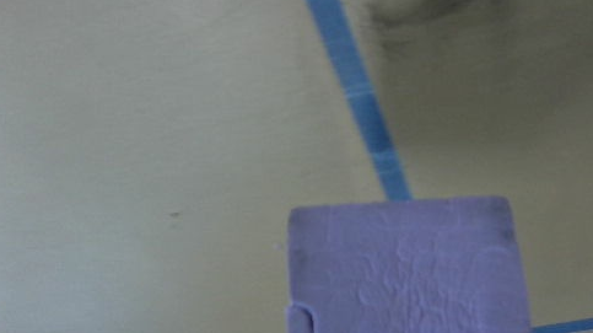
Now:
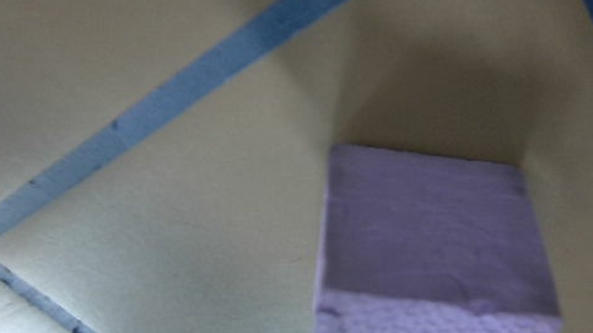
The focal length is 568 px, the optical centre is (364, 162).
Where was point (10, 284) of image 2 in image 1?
out of view
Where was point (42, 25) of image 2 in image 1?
out of view
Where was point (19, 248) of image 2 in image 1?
out of view
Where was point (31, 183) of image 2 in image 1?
out of view
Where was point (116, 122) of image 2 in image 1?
out of view
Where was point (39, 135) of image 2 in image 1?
out of view
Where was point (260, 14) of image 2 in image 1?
out of view
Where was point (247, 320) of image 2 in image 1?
out of view
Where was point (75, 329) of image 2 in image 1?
out of view
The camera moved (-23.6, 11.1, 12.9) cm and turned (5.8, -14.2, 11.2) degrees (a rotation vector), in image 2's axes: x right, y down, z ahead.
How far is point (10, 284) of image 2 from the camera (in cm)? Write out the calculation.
In image 1: out of view, so can't triangulate
Depth ≈ 22.7 cm
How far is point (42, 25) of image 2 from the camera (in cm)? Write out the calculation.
In image 1: out of view, so can't triangulate
Depth ≈ 15.9 cm
